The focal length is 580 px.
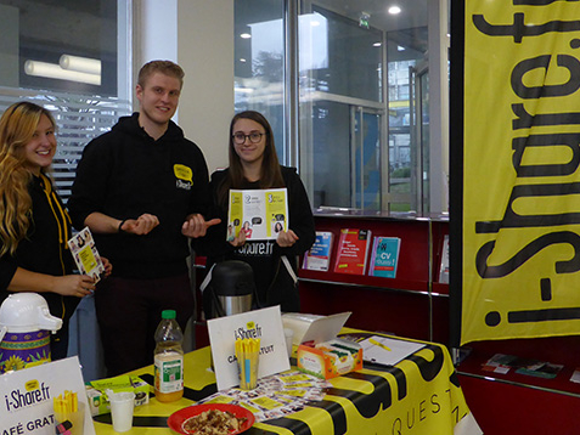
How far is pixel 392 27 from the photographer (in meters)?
4.76

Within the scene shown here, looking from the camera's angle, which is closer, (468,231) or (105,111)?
(468,231)

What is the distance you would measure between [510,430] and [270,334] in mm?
1679

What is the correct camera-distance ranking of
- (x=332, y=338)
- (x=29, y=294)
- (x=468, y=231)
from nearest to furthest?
(x=29, y=294)
(x=332, y=338)
(x=468, y=231)

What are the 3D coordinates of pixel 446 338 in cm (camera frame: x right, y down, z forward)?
(88, 69, 333)

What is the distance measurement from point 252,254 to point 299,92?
264 centimetres

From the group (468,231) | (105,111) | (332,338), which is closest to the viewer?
(332,338)

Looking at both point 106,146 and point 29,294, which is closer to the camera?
point 29,294

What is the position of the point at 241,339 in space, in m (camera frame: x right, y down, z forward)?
(-0.14, 0.35, 1.66)

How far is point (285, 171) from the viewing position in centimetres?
278

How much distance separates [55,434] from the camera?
124 centimetres

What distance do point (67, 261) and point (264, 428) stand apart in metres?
1.10

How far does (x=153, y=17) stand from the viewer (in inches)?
147

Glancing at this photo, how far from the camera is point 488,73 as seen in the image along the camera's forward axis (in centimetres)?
284

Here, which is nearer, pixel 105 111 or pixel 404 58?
pixel 105 111

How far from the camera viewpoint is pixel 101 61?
358 centimetres

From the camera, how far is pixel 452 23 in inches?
113

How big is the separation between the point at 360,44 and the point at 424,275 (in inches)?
97.1

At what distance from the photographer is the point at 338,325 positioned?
195cm

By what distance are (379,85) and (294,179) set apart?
7.98ft

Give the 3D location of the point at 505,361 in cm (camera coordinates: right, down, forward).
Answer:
(114, 77, 313)

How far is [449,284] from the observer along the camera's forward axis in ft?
9.69

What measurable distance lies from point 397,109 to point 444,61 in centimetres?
57
